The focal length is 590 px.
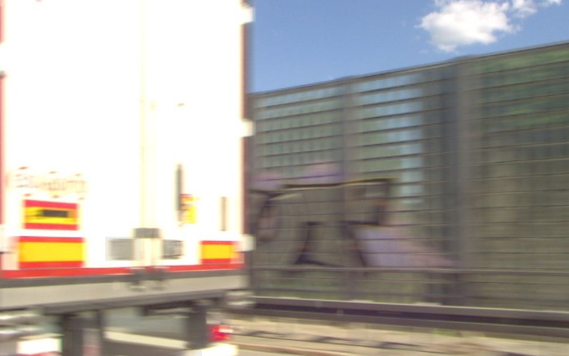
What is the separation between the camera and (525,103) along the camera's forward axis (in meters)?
8.96

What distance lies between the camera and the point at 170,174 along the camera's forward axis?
390cm

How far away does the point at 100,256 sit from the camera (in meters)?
3.36

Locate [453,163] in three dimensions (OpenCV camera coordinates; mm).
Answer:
(2835, -231, 9957)

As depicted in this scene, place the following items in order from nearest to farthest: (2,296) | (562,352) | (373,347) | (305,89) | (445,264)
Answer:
(2,296) < (305,89) < (562,352) < (373,347) < (445,264)

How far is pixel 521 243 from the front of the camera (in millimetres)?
8700

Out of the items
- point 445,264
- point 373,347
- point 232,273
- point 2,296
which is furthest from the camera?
point 445,264

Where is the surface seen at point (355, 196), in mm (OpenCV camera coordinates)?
(1228, 310, 10191)

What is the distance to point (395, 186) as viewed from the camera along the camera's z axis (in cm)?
984

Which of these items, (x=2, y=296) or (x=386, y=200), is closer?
(x=2, y=296)

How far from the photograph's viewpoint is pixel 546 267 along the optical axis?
8.48m

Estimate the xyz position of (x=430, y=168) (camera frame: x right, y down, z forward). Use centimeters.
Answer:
(233, -13, 951)

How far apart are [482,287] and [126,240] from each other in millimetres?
7484

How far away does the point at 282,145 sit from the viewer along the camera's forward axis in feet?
36.3

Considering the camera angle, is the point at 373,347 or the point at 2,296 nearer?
the point at 2,296

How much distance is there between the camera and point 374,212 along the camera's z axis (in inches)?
395

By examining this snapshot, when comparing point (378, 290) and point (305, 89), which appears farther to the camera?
point (378, 290)

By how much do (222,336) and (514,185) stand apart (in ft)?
21.3

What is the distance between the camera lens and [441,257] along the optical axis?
30.6ft

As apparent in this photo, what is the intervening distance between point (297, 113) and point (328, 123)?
0.71 meters

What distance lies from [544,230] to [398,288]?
2.41m

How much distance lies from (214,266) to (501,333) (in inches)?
192

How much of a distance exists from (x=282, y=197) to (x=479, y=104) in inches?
150
